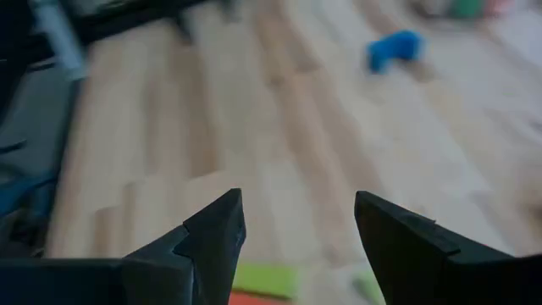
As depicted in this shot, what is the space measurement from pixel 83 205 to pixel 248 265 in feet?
0.813

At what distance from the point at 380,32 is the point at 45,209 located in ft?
1.736

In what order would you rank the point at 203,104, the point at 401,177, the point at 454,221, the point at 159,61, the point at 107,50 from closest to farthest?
the point at 454,221 → the point at 401,177 → the point at 203,104 → the point at 159,61 → the point at 107,50

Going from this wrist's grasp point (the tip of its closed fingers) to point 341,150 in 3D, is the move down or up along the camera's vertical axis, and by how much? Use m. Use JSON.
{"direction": "up", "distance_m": 0.023}

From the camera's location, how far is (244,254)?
0.282 metres

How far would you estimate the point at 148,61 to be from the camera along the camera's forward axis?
0.496 meters

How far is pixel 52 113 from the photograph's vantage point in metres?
0.478

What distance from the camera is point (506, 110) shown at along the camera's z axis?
0.304m

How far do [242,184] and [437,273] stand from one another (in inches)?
10.84

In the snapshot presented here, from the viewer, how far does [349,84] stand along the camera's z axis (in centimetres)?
37.0

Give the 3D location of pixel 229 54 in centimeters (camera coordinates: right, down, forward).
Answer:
(-7.6, -16.5, 45.6)

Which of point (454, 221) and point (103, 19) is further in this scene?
point (103, 19)

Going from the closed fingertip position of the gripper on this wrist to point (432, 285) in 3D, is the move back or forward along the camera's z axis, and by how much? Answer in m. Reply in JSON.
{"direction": "back", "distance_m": 0.047}

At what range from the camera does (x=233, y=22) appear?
1.655 ft

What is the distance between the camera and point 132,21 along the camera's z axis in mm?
561

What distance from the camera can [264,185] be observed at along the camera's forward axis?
318 millimetres

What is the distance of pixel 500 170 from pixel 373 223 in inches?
10.46

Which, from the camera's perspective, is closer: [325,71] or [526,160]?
[526,160]

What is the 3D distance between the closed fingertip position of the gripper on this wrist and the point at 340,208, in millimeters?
190

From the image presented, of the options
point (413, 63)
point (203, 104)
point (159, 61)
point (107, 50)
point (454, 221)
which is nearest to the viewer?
point (454, 221)

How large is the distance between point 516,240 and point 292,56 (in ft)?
1.129

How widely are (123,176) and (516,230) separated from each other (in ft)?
1.441

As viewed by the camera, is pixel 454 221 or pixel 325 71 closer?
pixel 454 221

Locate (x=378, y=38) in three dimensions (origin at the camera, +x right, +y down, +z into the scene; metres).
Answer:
(0.151, -0.171, 0.404)

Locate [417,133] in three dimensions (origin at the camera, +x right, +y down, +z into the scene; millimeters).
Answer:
(162, -24, 312)

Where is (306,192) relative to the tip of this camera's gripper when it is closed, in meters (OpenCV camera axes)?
(0.024, 0.024, 0.194)

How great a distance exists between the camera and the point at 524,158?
10.75 inches
